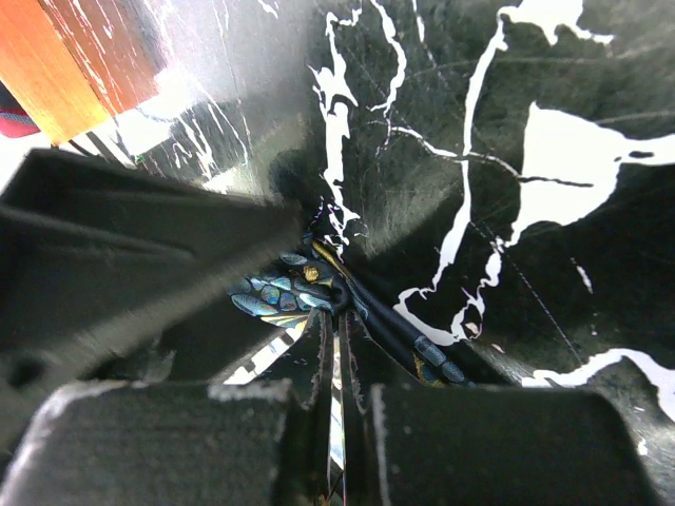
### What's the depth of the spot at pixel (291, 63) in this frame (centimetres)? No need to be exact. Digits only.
9

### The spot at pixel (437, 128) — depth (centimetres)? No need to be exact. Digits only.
7

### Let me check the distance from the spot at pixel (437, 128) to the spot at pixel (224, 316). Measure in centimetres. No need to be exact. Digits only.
13

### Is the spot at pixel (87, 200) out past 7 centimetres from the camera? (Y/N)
Y.

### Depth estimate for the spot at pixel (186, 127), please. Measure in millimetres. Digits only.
182

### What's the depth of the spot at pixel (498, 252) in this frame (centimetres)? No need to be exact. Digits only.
7

